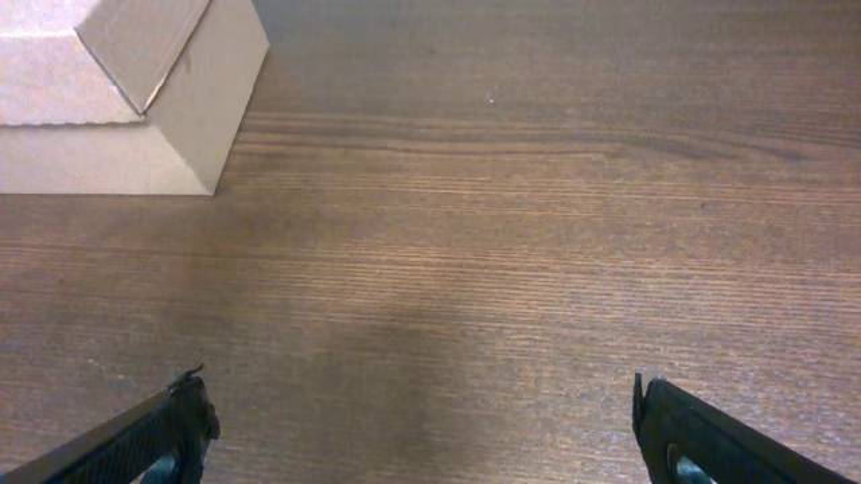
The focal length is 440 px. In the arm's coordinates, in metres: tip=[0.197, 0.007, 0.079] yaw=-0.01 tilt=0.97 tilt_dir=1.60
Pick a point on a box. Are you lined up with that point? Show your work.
Box: at (129, 71)
Going straight down, the gripper lands at: (438, 447)
Error right in the image ≈ -0.124 m
Error up in the image ≈ 0.132 m
Image right, in the arm's axes = (cos(yaw), sin(yaw)) = (cos(-0.01), sin(-0.01)) = (1.000, -0.010)
Image up, in the arm's axes = (-sin(yaw), cos(yaw)) = (0.010, 1.000)
Move = error right × image right + error up × image up = -0.124 × (1.000, -0.010) + 0.132 × (0.010, 1.000) = (-0.123, 0.133) m
Target = tip + move = (0.197, 0.007) + (-0.123, 0.133) = (0.074, 0.140) m
Length of the move = √((-0.123)² + 0.133²) = 0.181 m
Lined up (within 0.02 m)? 0.181 ≥ 0.02, so no
